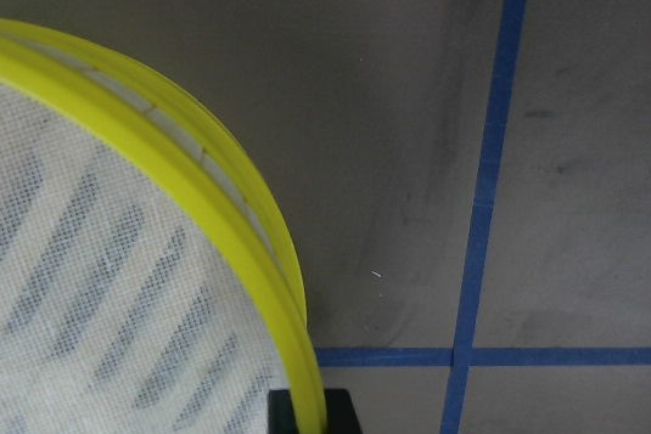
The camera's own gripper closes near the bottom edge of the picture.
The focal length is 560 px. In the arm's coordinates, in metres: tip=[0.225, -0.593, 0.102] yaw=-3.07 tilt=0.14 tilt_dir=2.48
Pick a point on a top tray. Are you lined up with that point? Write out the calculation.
Top tray: at (281, 282)
Where the gripper would land: (269, 303)
Gap right in the picture ≈ -0.010 m (measured parallel to the ground, though from here the point appears right of the landing spot)
Gap up in the picture ≈ 0.051 m
Picture right, in the arm's axes = (cos(yaw), sin(yaw)) = (cos(-3.07), sin(-3.07)) = (-0.997, -0.072)
Picture up, in the arm's axes = (-sin(yaw), cos(yaw)) = (0.072, -0.997)
Move = gap right × picture right + gap up × picture up = -0.010 × (-0.997, -0.072) + 0.051 × (0.072, -0.997) = (0.014, -0.050) m
Goal = tip + move = (0.225, -0.593) + (0.014, -0.050) = (0.239, -0.643) m
Length of the move = √(0.014² + (-0.050)²) = 0.052 m
Lined up (within 0.02 m)? 0.052 ≥ 0.02, so no
